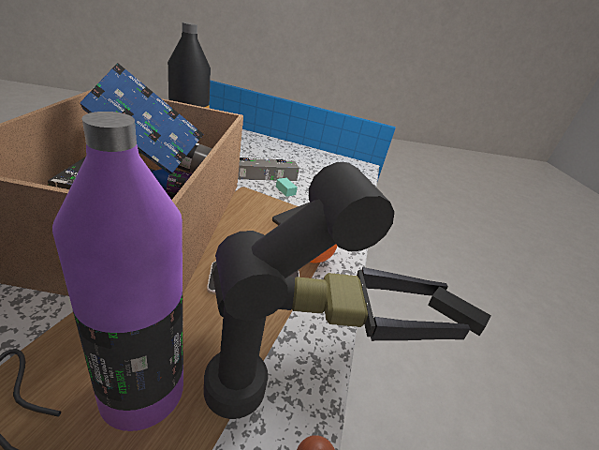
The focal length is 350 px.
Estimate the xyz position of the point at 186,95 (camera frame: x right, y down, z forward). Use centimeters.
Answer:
(-24.0, -27.6, 73.9)

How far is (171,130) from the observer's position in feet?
2.062

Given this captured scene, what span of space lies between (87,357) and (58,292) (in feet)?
0.748

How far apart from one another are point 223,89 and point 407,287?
89.0 cm

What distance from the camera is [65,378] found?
38.9cm

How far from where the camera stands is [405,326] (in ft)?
1.339

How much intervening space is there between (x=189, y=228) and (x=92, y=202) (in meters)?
0.261

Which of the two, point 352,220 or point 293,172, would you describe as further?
point 293,172

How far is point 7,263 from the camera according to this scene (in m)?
0.456

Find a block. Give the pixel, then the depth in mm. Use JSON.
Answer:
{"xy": [286, 187], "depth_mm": 816}

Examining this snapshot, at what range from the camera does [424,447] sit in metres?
1.037

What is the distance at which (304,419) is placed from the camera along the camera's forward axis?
1.308 ft

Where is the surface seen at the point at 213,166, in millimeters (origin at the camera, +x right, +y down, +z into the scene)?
(-138, -94, 558)

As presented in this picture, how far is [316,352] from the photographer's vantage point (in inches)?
18.81

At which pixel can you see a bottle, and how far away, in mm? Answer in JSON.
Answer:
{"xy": [124, 276], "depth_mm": 244}

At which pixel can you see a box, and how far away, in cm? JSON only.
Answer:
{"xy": [150, 115], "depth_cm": 61.3}

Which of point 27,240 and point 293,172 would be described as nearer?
point 27,240

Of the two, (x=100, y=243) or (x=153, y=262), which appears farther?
(x=153, y=262)

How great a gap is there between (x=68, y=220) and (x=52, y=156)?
0.483 m

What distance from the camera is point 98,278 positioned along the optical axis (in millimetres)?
241
